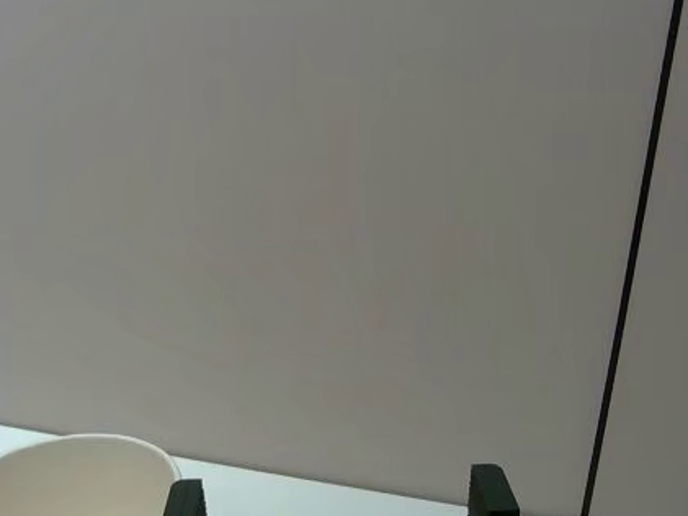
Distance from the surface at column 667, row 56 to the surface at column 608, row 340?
14.7 centimetres
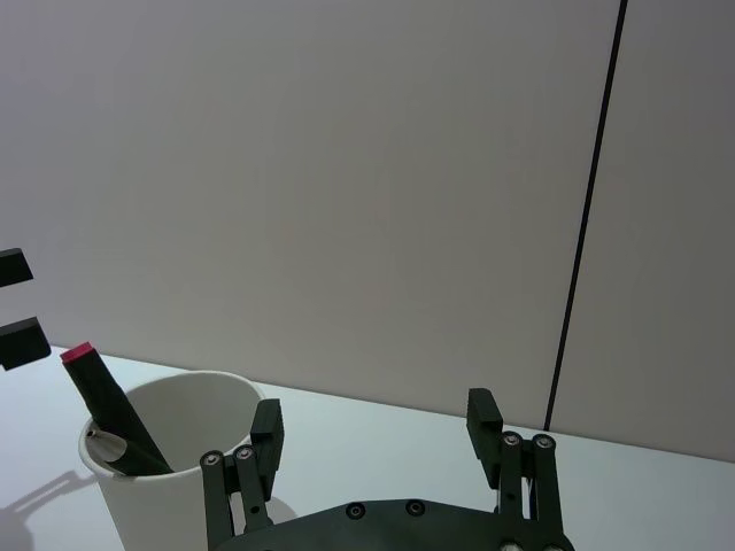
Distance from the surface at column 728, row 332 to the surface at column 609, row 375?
8.7 centimetres
